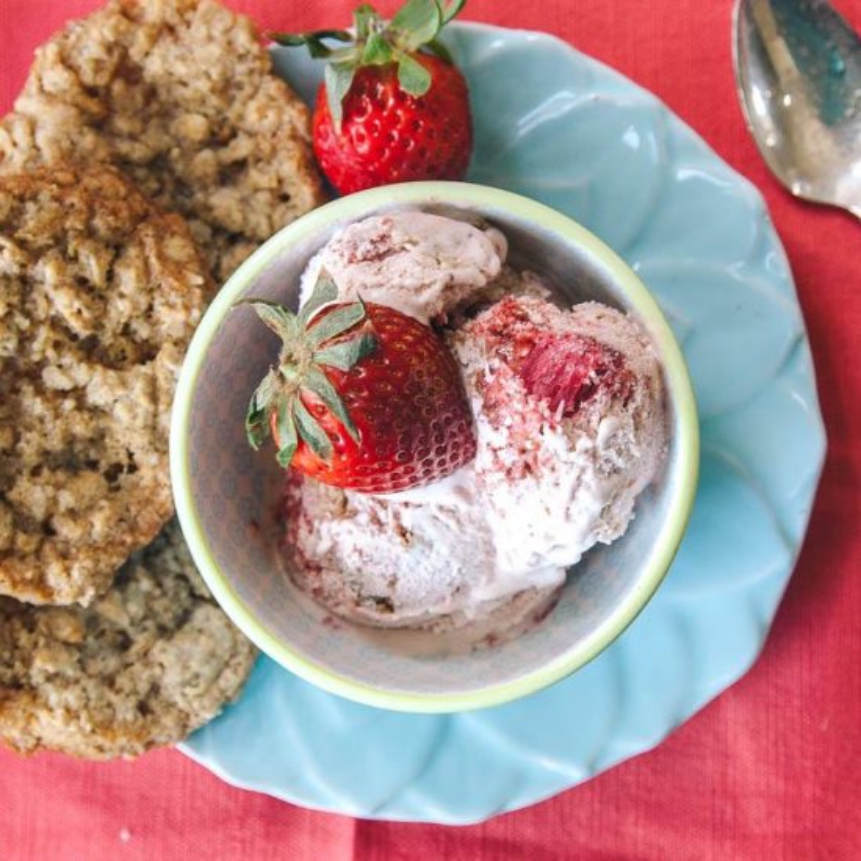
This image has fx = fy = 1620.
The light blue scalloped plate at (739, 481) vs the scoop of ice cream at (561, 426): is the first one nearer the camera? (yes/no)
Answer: No
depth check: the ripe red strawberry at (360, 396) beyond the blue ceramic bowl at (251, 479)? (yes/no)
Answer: No
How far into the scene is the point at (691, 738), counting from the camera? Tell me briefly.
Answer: Depth: 419 millimetres.
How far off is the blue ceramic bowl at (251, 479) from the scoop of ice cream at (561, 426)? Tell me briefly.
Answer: The distance is about 86 millimetres.
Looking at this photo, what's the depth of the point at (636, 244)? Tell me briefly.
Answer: About 397 millimetres from the camera.
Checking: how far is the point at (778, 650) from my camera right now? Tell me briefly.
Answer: It's about 417 millimetres away.
